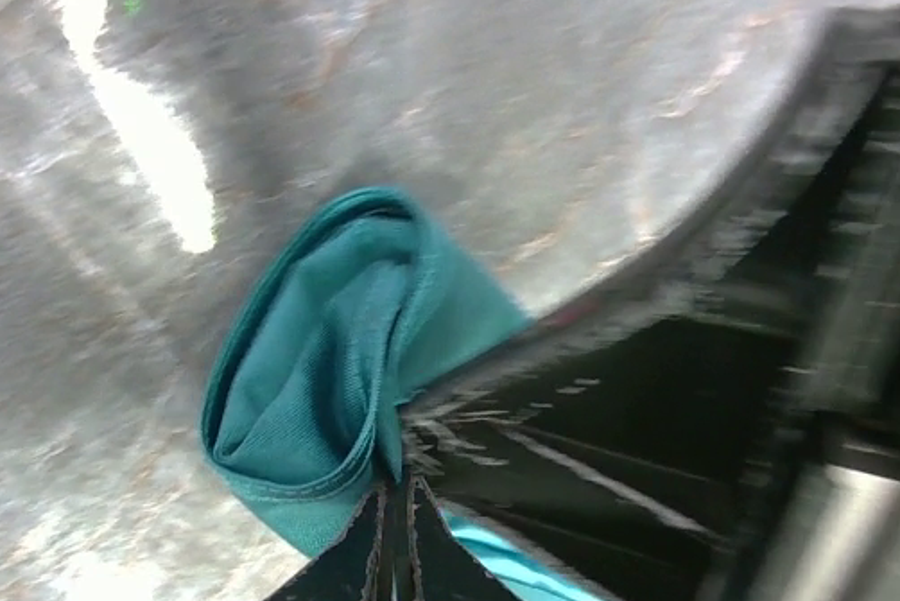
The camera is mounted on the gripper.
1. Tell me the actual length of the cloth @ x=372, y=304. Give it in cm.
Approx. 6.5 cm
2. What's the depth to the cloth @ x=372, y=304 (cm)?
Approx. 13.9 cm
